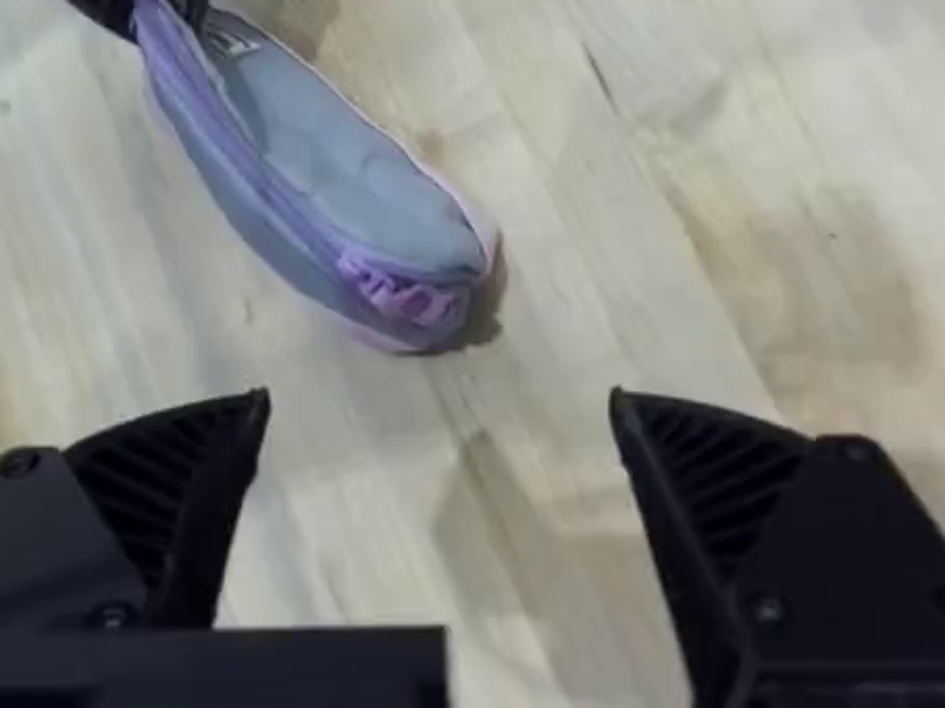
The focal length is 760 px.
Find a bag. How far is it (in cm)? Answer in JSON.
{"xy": [352, 221], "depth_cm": 29.4}
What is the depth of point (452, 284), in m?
0.31
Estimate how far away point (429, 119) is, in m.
0.38
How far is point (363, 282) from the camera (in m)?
0.29
